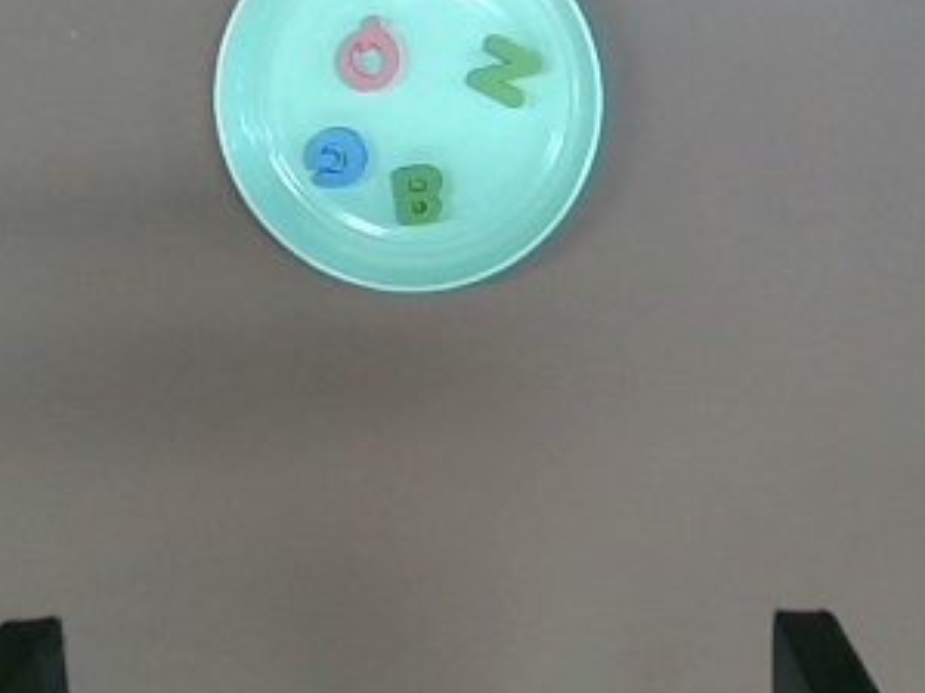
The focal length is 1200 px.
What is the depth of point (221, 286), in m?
0.658
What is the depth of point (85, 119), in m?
0.645
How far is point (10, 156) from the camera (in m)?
0.650
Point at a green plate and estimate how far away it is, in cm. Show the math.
Location: (406, 57)
Edge pixels: (215, 97), (601, 97)
Size in pixels = 601 - 215 = 386 px
Physical size ≈ 20.0 cm
Distance from the camera = focal length · physical size / size in pixels = 1200 · 20.0 / 386 = 62.2 cm
